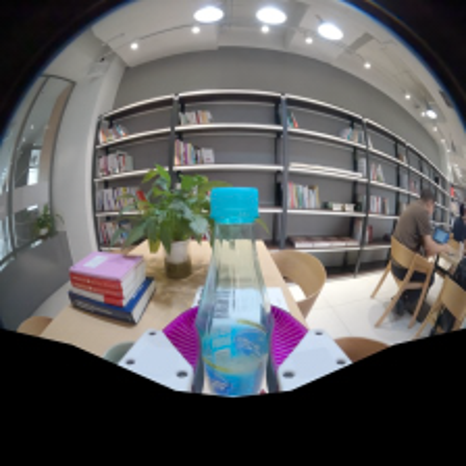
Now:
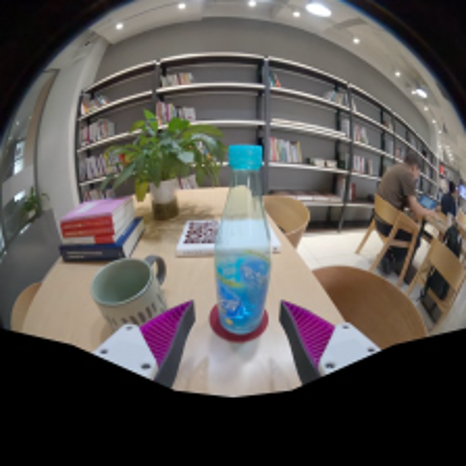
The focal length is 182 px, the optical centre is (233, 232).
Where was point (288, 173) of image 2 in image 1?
[305, 219]
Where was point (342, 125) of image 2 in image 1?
[359, 165]
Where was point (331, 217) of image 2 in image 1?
[348, 261]
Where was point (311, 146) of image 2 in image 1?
[328, 190]
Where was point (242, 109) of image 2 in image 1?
[260, 152]
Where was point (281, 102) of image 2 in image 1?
[299, 144]
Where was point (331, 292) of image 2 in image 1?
hidden
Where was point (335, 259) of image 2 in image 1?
[350, 305]
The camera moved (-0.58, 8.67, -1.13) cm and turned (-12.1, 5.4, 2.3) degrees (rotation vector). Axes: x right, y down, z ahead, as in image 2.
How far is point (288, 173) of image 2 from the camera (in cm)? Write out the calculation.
Match in image 1: (305, 219)
Lens distortion: small
With the camera's turn undone = (305, 219) rotated by (12.1, -5.4, -2.3) degrees = (287, 178)
Disparity in y = 178 − 173 = 5 px, too small to triangulate
Estimated depth ≈ 207.6 cm
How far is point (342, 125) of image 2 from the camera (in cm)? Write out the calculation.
Match in image 1: (359, 165)
Lens distortion: too large to triangulate
Estimated depth ≈ 169.0 cm
